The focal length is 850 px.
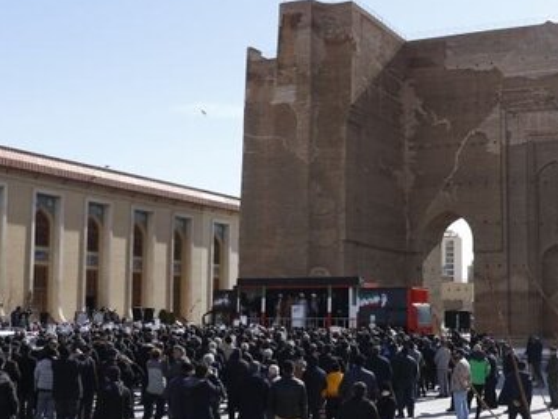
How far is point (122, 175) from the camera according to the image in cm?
4677

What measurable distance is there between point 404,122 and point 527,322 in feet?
38.1

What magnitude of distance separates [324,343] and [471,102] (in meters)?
27.1

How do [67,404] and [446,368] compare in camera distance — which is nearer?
[67,404]

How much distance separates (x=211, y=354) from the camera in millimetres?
13432

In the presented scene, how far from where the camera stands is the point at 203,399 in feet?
28.9

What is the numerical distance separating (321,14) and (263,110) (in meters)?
4.96

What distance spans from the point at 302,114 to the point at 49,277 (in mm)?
14751

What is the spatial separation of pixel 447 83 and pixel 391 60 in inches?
116

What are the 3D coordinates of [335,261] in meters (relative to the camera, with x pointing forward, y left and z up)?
(35.56, -2.38, -2.21)

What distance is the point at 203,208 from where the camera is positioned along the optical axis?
50487 mm

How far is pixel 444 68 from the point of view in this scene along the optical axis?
134 feet

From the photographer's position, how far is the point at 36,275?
41.5m

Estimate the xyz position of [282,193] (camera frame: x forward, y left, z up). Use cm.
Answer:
(3735, -16, 71)

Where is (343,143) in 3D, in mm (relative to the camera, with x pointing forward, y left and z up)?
(36365, -2767, 2845)

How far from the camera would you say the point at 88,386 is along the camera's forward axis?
12336 mm

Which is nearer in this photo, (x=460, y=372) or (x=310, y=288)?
(x=460, y=372)

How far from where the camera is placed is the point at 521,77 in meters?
38.7

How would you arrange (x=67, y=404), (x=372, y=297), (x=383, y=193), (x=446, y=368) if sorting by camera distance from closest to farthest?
1. (x=67, y=404)
2. (x=446, y=368)
3. (x=372, y=297)
4. (x=383, y=193)

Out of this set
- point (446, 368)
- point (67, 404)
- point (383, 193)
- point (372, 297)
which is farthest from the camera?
point (383, 193)

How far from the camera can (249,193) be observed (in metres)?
38.3

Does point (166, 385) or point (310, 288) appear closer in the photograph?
point (166, 385)

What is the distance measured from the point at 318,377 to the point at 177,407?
3.18 m
